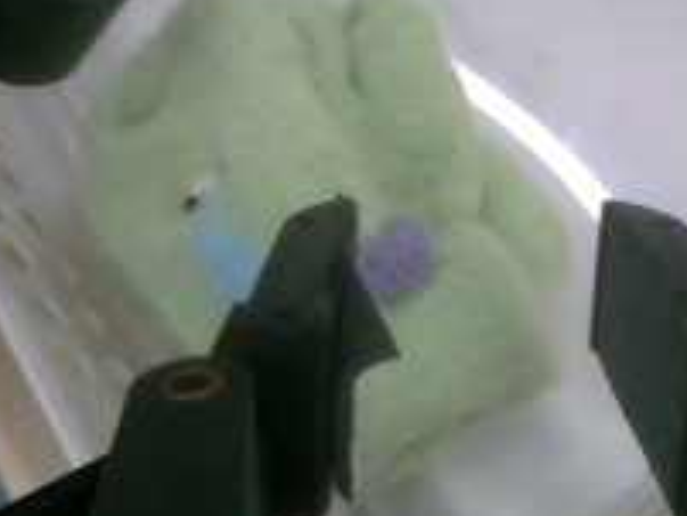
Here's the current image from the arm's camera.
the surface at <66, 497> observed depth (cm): 7
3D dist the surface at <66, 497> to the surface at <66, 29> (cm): 8
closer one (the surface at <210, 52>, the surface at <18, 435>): surface at <210, 52>
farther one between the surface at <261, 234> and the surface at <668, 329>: surface at <261, 234>
